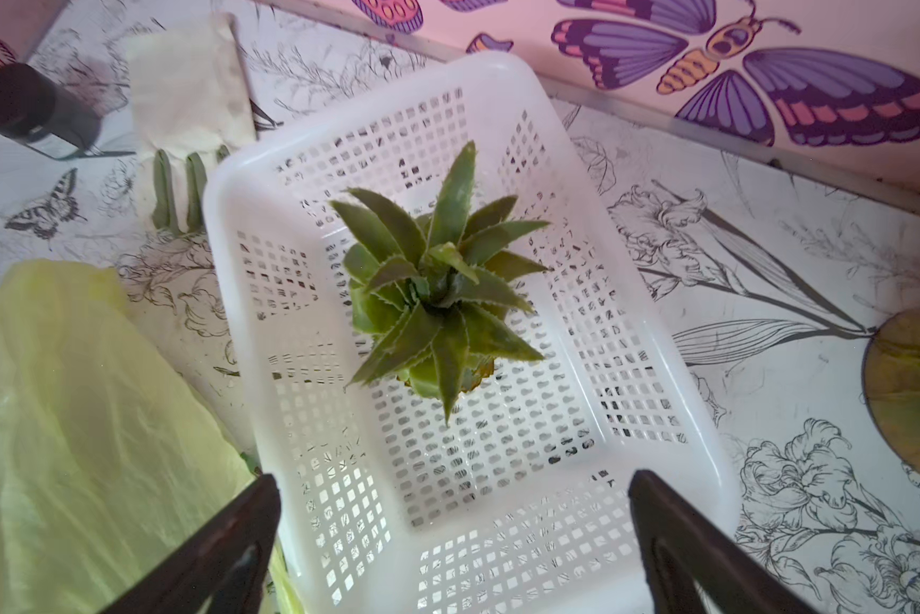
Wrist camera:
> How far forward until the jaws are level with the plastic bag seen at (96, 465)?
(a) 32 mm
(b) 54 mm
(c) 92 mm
b
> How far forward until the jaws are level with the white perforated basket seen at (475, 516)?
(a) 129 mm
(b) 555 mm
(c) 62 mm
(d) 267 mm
a
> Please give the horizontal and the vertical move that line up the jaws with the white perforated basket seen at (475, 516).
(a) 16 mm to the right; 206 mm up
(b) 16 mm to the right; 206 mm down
b
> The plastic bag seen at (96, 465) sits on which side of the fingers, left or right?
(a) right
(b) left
b
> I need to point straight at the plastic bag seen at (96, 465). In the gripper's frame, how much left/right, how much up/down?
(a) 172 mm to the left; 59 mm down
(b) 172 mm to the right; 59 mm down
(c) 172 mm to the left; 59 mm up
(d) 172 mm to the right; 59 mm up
a
